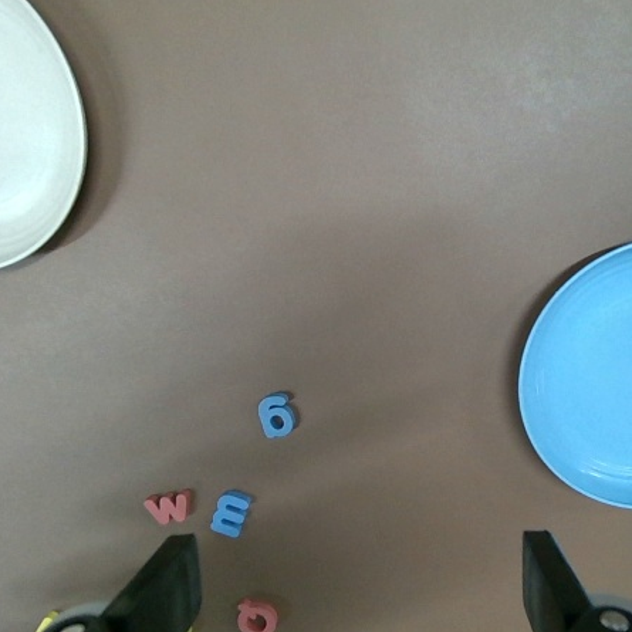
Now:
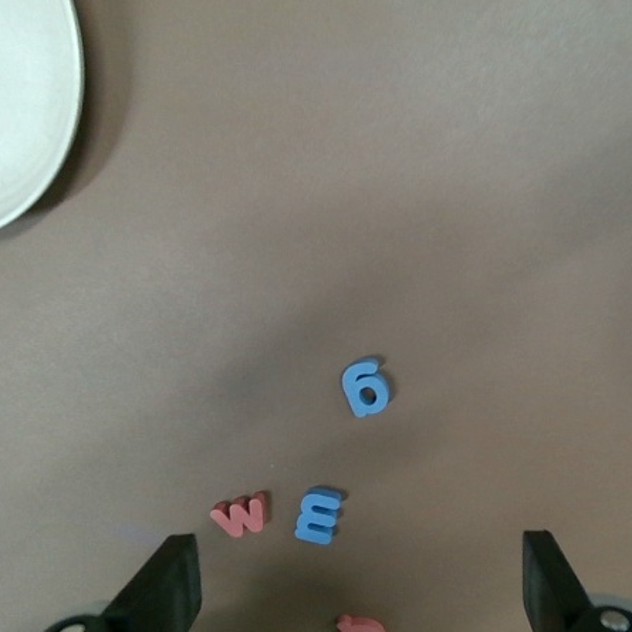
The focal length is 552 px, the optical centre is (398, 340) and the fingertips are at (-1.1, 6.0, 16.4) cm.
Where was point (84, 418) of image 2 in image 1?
[51, 415]
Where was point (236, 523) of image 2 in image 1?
[164, 513]
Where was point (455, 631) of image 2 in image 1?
[334, 620]
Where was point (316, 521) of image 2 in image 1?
[228, 518]
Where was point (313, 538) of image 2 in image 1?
[224, 531]
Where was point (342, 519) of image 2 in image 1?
[249, 518]
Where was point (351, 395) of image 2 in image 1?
[264, 420]
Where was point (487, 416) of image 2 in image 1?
[369, 448]
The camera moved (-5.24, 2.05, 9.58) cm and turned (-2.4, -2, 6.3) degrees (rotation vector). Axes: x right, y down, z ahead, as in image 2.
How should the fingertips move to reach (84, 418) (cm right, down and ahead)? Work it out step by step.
Match in image 1: (51, 415)
Lens distortion: small
With the camera's turn undone = (51, 415) rotated by (2.4, 2, -6.3) degrees = (88, 426)
Parallax in y = 426 - 418 = 8 px, too small to triangulate
Depth by eye ≈ 34.2 cm
Right of the camera ≈ -19.6 cm
Down from the camera ≈ 4.9 cm
From the fingertips = (right, down, depth) - fingertips = (-19.6, 4.9, 34.2) - (-1.1, 6.0, 16.4) = (-18.5, -1.1, 17.8) cm
Between the fingers? no
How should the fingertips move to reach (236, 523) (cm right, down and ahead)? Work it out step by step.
Match in image 1: (164, 513)
Lens distortion: small, but there's too little parallax to triangulate reliably
Depth by eye ≈ 35.2 cm
Right of the camera = (x - centre x) · depth / focal length = (236 - 398) · 35.2 / 552 = -10.3 cm
Down from the camera = (y - centre y) · depth / focal length = (523 - 340) · 35.2 / 552 = 11.7 cm
From the fingertips = (right, down, depth) - fingertips = (-10.3, 11.7, 35.2) - (-1.1, 6.0, 16.4) = (-9.2, 5.7, 18.8) cm
Between the fingers? no
